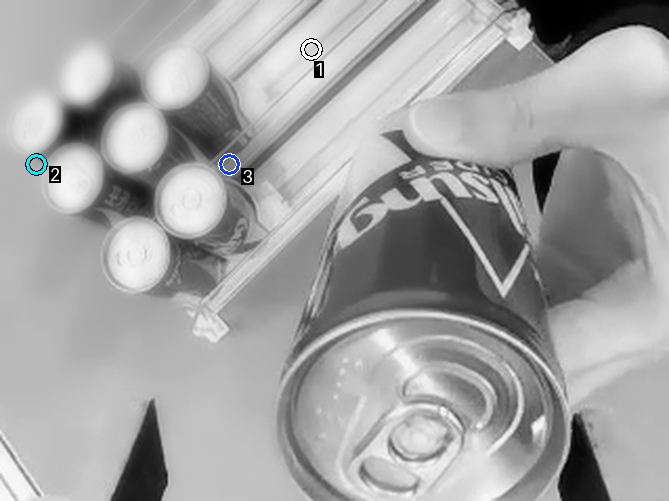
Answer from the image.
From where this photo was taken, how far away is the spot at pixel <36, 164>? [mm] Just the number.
686
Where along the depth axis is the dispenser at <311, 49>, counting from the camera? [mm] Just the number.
649
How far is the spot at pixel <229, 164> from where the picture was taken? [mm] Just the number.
647
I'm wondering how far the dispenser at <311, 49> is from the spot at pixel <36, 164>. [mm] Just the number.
286
